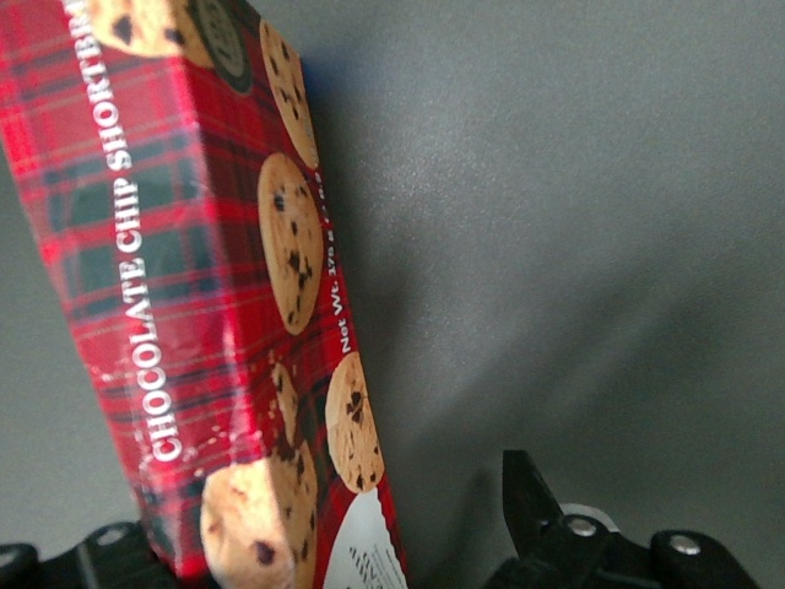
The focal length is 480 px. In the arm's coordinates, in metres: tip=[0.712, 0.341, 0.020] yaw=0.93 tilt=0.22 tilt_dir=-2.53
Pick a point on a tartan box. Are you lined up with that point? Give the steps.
Tartan box: at (210, 282)
Spot straight below the gripper: (360, 453)
Gap right in the image ≈ -0.008 m
Gap up in the image ≈ 0.063 m
Image right, in the arm's axes = (cos(yaw), sin(yaw)) = (cos(0.93), sin(0.93)) = (0.598, 0.802)
Image up, in the arm's axes = (-sin(yaw), cos(yaw)) = (-0.802, 0.598)
Move = gap right × image right + gap up × image up = -0.008 × (0.598, 0.802) + 0.063 × (-0.802, 0.598) = (-0.055, 0.031) m
Target = tip + move = (0.712, 0.341) + (-0.055, 0.031) = (0.657, 0.372) m
Length of the move = √((-0.055)² + 0.031²) = 0.063 m
Lined up (within 0.02 m)? 0.063 ≥ 0.02, so no
